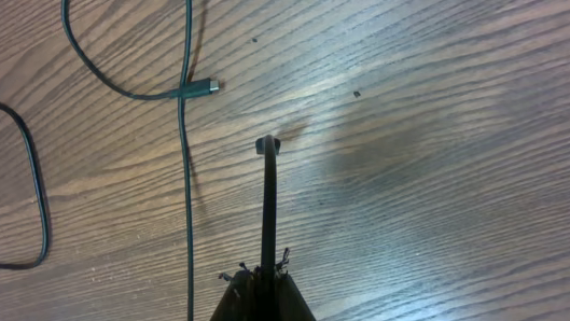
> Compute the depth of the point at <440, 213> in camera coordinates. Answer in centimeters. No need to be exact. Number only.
25
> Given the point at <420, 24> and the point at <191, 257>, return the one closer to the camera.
point at <420, 24>
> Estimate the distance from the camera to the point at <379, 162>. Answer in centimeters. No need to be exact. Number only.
25
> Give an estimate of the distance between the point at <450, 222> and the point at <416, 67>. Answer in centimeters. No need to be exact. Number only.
11
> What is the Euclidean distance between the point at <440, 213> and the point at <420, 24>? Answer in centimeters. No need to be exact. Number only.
13
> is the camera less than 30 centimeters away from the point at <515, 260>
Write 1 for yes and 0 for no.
1
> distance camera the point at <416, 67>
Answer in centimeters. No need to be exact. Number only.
23
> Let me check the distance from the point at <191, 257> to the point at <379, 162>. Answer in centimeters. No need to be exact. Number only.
17
